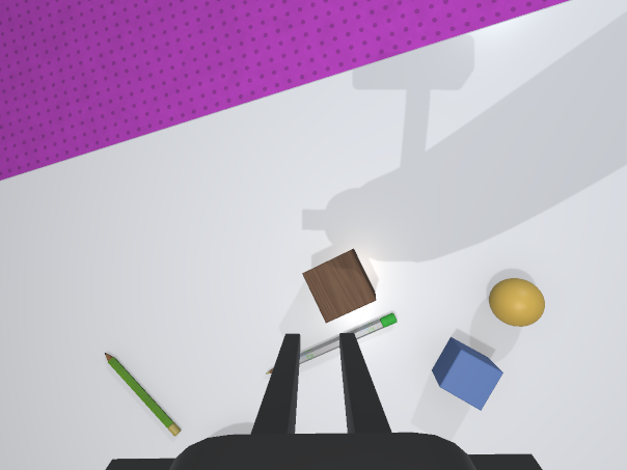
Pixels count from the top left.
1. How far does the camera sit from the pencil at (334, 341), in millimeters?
Roughly 325 millimeters from the viewpoint.
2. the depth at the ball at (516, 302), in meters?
The depth is 0.268 meters.
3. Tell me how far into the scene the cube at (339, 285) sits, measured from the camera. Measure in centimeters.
Approximately 28.5 centimeters.
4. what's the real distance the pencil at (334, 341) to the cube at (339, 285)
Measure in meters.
Straight line: 0.075 meters.
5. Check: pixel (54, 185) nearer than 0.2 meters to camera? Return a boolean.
False
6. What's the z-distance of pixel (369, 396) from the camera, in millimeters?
100 millimeters or so.
